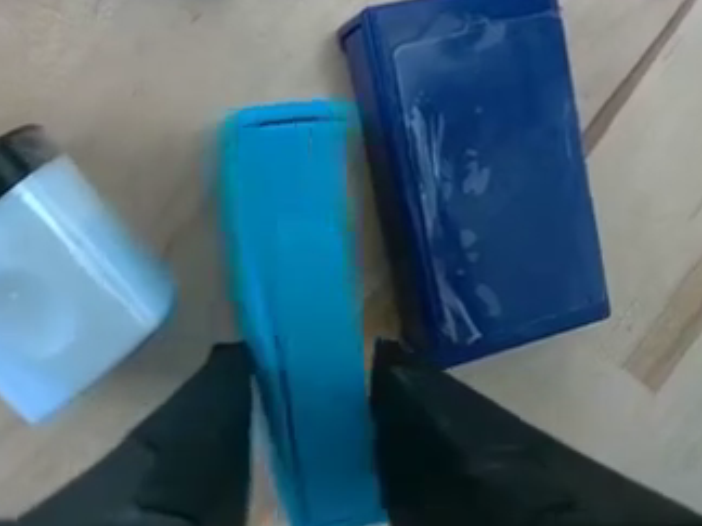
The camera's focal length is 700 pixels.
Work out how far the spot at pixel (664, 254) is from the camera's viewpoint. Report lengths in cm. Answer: Approximately 15 cm.
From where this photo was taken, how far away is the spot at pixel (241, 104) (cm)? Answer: The camera is 12 cm from the spot at pixel (241, 104).
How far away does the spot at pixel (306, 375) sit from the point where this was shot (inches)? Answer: 4 in from the camera.
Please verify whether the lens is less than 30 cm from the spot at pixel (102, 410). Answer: Yes
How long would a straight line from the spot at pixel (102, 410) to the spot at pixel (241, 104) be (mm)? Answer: Best guess: 60 mm.
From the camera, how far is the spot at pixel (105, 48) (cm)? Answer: Around 11 cm.
